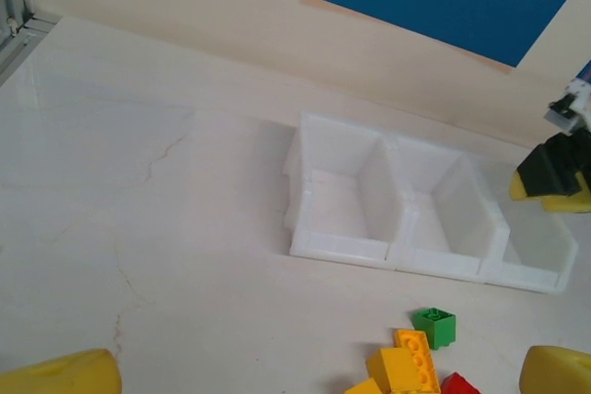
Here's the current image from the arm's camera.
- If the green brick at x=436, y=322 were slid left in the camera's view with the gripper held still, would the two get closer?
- Yes
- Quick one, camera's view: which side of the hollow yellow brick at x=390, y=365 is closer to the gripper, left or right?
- Left
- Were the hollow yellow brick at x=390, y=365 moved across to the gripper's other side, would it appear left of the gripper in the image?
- Yes
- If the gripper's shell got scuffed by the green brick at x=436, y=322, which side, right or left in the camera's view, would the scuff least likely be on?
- Left
